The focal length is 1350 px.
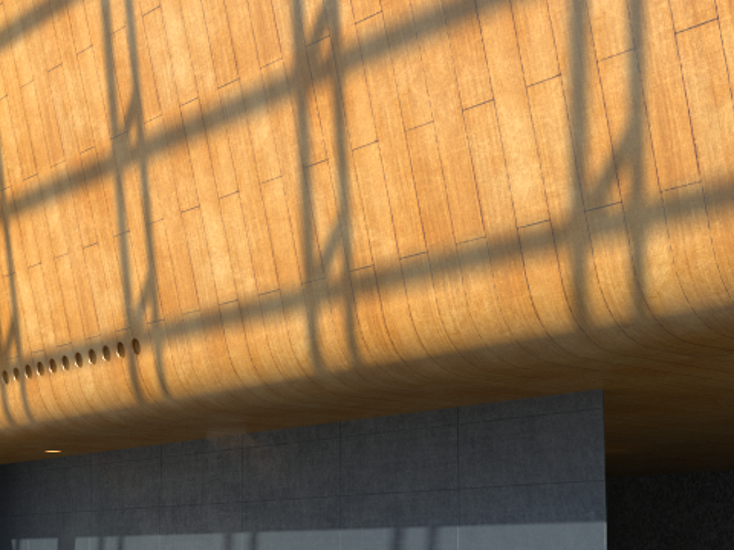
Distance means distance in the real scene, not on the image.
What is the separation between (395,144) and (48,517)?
9655mm

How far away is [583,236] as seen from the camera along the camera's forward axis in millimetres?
8609

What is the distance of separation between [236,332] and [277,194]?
132 centimetres

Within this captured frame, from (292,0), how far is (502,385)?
11.0 ft

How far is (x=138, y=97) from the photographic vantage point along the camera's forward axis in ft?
39.5

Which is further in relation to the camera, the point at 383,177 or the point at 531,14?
the point at 383,177

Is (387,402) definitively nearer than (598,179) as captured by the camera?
No

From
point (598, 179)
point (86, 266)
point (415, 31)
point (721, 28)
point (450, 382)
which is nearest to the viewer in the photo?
point (721, 28)

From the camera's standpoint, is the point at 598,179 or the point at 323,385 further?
the point at 323,385

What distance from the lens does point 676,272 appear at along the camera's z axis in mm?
8146

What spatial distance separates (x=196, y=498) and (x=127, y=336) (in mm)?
2914

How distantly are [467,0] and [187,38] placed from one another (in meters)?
3.15

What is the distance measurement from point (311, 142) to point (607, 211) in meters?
2.81

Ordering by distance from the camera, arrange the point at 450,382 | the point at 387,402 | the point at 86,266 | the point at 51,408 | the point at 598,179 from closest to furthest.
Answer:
1. the point at 598,179
2. the point at 450,382
3. the point at 387,402
4. the point at 86,266
5. the point at 51,408

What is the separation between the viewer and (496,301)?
9.21 meters

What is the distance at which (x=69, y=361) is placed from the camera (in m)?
13.5

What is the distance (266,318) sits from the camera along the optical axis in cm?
1106

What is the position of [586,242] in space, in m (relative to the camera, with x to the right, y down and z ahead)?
(1.38, -0.20, 8.60)

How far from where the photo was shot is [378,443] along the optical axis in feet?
41.5

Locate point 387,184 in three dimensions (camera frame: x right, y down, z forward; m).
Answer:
(0.15, -0.65, 9.85)

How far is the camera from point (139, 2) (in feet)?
38.9

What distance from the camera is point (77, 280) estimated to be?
519 inches

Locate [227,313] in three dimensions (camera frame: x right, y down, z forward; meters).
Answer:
(-1.19, 0.34, 11.45)
